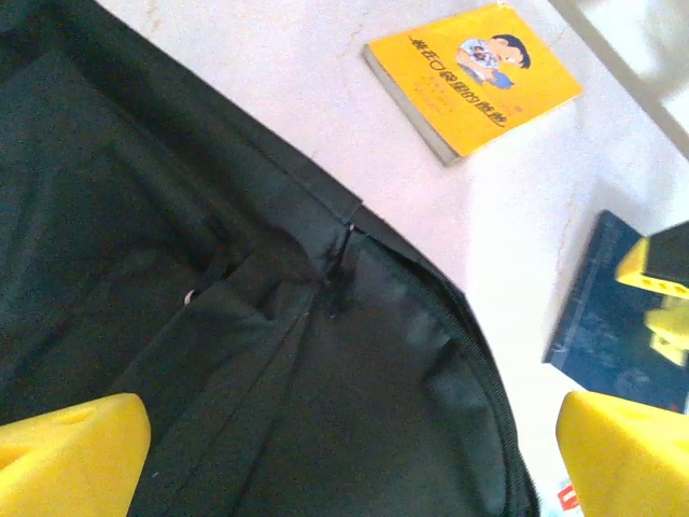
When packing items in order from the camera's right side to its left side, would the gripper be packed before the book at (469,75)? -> no
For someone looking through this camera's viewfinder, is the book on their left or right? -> right
